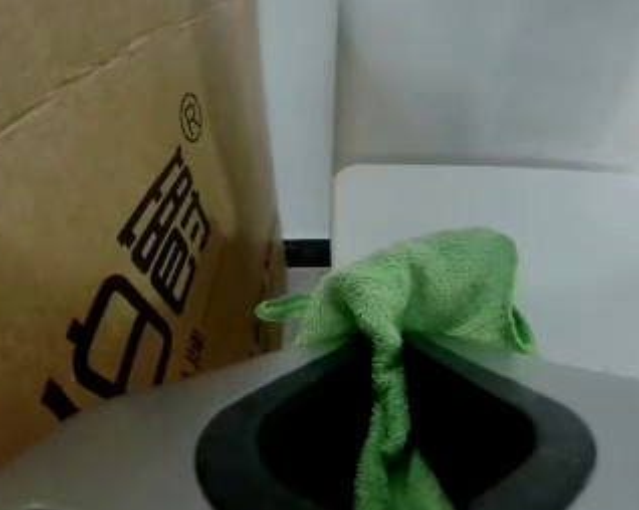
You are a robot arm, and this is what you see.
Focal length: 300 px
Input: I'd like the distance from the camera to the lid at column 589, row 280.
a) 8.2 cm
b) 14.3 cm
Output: b) 14.3 cm
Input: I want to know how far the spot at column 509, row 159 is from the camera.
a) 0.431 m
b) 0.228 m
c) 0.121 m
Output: b) 0.228 m
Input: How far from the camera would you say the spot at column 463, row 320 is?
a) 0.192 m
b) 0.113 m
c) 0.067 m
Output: b) 0.113 m
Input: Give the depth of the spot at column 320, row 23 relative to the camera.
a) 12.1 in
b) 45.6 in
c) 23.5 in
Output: a) 12.1 in
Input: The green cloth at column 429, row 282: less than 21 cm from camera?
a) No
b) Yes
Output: b) Yes
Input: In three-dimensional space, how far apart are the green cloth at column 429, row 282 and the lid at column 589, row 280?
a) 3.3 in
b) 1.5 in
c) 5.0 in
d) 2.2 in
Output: c) 5.0 in
